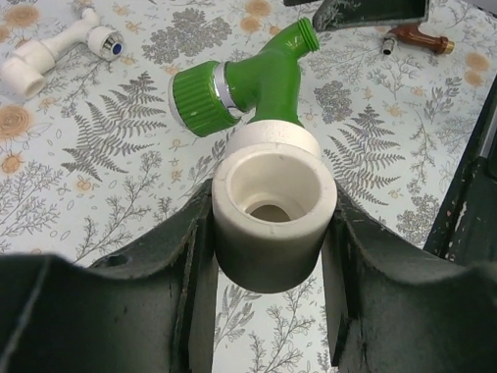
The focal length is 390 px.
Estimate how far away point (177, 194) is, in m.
0.419
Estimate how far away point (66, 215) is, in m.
0.389
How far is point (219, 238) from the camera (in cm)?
10.8
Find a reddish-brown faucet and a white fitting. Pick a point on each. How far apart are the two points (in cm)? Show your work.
Reddish-brown faucet: pixel (415, 40), depth ≈ 58.4 cm
White fitting: pixel (273, 206), depth ≈ 12.4 cm
Gap in the image plane ≈ 27.0 cm
Depth gap = 58.4 - 12.4 = 46.0 cm
Total distance = sqrt(gap in the image plane^2 + depth gap^2) = sqrt(27.0^2 + 46.0^2) = 53.3 cm
